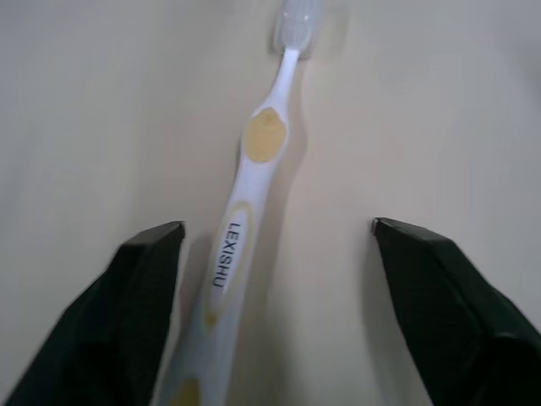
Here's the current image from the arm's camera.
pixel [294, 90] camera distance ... 5 in
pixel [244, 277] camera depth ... 4 in
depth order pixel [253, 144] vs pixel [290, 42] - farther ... pixel [290, 42]
